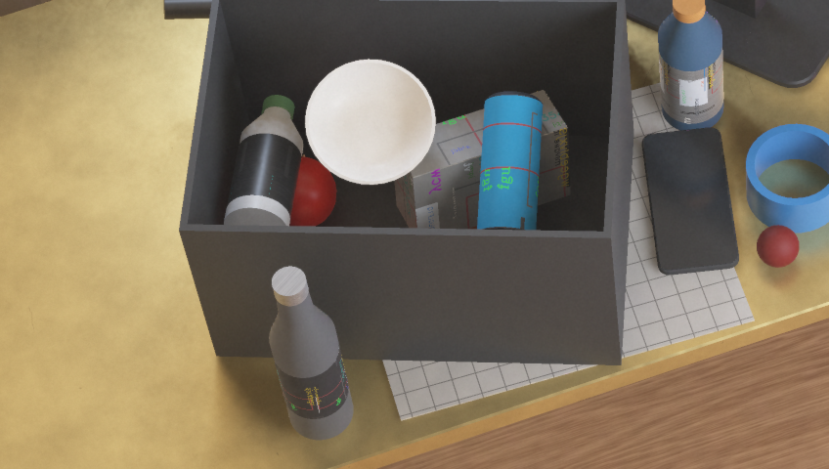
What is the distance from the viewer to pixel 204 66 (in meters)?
2.83

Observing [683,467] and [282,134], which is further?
[683,467]

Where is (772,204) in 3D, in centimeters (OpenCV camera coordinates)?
(33.4, -2.8, 291.0)

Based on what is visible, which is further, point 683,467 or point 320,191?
point 683,467

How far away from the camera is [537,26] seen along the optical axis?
2.87 m

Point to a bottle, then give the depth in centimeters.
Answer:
(690, 66), 291.8 centimeters

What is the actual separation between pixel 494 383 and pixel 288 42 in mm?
373

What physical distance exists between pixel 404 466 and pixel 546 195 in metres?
0.98

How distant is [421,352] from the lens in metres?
2.89

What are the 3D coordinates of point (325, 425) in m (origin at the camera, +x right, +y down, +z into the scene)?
(-0.082, 0.174, 2.848)

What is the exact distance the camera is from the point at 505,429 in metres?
3.83

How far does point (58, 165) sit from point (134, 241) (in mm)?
123

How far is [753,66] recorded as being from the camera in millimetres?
3034

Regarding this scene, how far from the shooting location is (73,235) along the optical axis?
301.7 centimetres

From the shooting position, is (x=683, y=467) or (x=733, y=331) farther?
(x=683, y=467)

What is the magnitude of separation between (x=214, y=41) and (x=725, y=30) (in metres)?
0.53

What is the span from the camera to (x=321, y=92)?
2834 millimetres

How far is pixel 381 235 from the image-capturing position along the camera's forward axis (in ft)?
8.93
